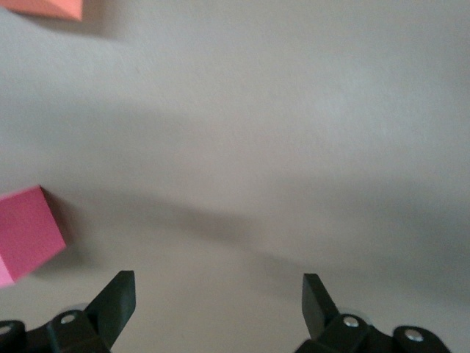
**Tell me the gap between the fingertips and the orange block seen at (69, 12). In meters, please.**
0.213 m

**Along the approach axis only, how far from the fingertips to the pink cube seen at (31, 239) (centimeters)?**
6.0 cm

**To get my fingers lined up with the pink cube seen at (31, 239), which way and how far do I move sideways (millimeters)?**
left by 152 mm

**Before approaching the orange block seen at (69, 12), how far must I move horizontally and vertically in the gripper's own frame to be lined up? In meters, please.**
left by 0.108 m / up by 0.176 m

